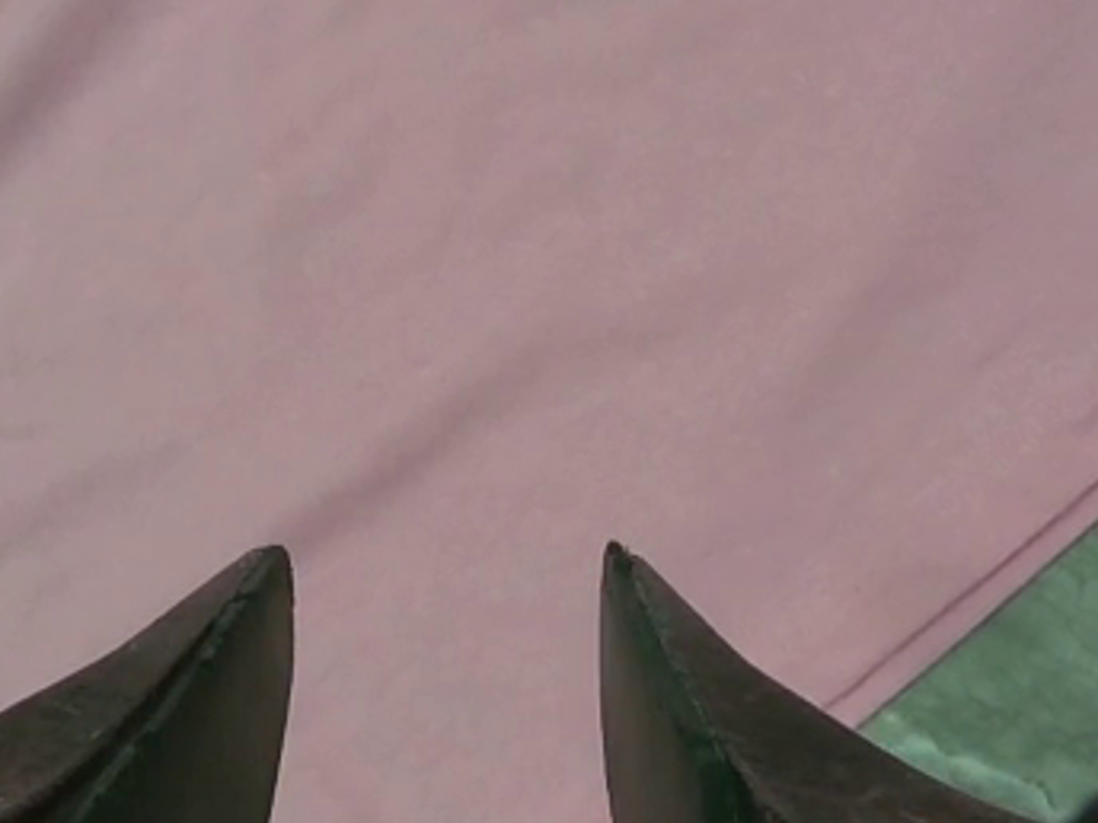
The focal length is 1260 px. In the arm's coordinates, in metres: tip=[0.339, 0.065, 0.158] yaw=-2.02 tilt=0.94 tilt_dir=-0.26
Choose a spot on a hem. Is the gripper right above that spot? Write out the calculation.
Hem: pixel (876, 677)
Spot straight below the gripper: (631, 532)
Gap right in the image ≈ 0.054 m
Gap up in the image ≈ -0.032 m
Image right, in the arm's axes = (cos(yaw), sin(yaw)) = (cos(-2.02), sin(-2.02)) = (-0.434, -0.901)
Image up, in the arm's axes = (-sin(yaw), cos(yaw)) = (0.901, -0.434)
Move = gap right · image right + gap up · image up = 0.054 · (-0.434, -0.901) + (-0.032) · (0.901, -0.434) = (-0.052, -0.035) m
Target = tip + move = (0.339, 0.065) + (-0.052, -0.035) = (0.287, 0.030) m
Length of the move = √((-0.052)² + (-0.035)²) = 0.063 m
Lined up (within 0.02 m)? 0.063 ≥ 0.02, so no
